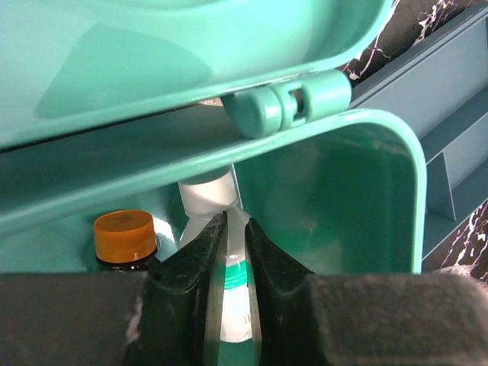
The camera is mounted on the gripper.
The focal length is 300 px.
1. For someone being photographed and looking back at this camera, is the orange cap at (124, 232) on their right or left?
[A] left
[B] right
[B]
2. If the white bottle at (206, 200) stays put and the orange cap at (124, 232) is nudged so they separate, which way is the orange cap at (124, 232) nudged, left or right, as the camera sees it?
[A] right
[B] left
[B]
